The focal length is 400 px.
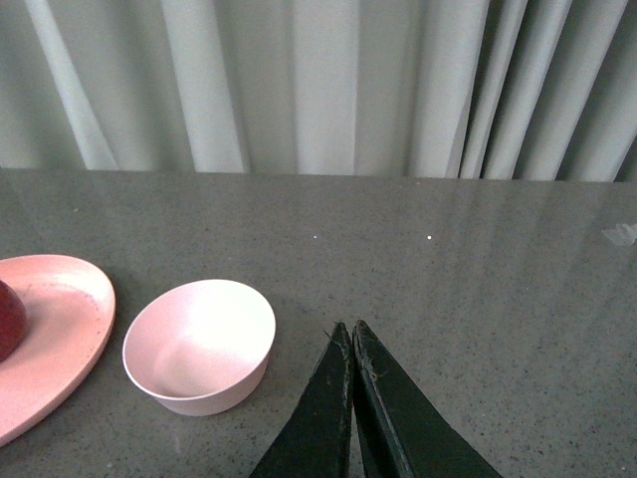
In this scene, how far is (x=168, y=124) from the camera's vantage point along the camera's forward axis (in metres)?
0.645

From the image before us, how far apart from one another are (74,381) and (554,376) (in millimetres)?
396

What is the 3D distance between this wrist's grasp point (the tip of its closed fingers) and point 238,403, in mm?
249

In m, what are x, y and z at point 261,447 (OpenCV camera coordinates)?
(-0.042, 0.149, 0.287)

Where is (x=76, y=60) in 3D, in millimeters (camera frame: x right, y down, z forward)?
(-338, -256, 547)

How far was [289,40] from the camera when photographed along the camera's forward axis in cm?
53.9

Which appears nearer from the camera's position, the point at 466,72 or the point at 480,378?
the point at 480,378

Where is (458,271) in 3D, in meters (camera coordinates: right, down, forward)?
(0.159, 0.031, 0.451)

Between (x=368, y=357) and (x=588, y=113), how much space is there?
65.9 cm

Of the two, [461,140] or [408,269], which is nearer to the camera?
[408,269]

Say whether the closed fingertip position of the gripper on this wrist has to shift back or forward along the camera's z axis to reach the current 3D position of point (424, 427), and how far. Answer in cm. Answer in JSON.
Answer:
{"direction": "back", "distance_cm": 3.5}

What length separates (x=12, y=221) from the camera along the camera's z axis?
539 millimetres

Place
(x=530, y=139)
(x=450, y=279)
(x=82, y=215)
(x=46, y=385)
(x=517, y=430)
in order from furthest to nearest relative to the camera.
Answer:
(x=530, y=139)
(x=82, y=215)
(x=450, y=279)
(x=46, y=385)
(x=517, y=430)

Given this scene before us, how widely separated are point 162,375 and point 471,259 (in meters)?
0.354

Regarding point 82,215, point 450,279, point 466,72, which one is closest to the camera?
point 450,279

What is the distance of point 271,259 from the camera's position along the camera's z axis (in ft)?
1.540

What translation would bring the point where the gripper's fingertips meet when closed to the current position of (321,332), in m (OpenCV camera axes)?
(-0.005, 0.061, 0.277)

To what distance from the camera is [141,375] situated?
1.020 ft

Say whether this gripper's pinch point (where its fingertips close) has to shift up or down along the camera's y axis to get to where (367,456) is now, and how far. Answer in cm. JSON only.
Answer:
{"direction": "down", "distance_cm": 2.2}

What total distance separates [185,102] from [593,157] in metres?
0.629

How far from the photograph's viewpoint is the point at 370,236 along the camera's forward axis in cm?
50.9

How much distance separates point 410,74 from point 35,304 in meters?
0.537

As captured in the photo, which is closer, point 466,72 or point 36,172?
point 466,72

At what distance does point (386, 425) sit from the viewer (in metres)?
0.067

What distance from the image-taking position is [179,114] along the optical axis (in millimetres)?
626

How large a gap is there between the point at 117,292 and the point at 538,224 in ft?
1.739

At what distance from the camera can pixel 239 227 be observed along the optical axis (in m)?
0.526
